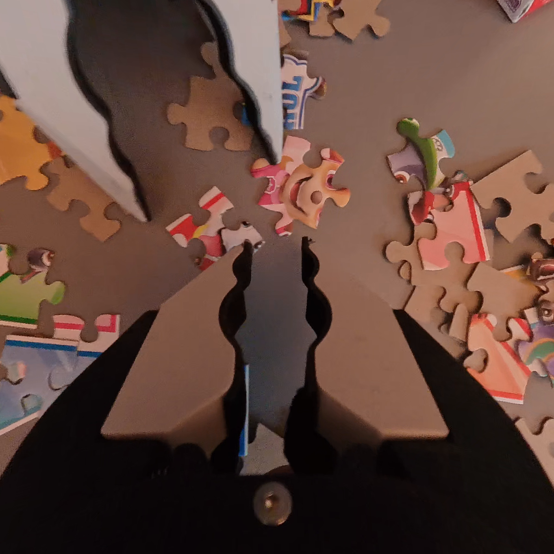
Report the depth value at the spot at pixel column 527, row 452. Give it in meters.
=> 0.060
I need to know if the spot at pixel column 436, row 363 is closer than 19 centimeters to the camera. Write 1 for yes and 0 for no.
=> 1
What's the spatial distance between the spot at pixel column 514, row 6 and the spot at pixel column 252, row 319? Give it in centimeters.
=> 20.7
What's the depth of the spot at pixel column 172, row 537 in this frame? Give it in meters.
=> 0.046
